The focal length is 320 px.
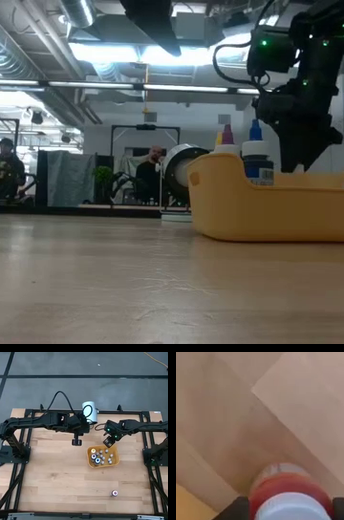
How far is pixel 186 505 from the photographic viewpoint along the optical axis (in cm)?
15.5

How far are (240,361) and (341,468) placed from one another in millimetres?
83

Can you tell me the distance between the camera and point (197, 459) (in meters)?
0.188

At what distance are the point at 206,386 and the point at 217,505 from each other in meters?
0.070

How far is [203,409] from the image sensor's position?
187mm

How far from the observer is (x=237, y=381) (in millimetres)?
184

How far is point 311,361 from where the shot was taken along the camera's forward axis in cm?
17.9

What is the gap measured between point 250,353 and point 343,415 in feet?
0.204

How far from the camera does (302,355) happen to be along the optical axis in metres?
0.180

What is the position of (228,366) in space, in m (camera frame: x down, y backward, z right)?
(-0.039, -0.184, -0.018)

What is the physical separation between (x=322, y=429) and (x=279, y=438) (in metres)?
0.025

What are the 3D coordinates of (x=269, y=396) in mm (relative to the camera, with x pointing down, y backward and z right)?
(-22, -183, 5)

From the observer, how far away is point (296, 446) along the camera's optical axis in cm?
18.2

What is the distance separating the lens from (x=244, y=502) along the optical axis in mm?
99

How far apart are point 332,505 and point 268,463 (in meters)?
0.083

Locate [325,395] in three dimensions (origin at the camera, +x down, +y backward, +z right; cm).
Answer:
(-2.2, -17.9, 3.6)

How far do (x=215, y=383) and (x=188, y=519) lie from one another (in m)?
0.082

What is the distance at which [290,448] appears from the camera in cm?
18.3
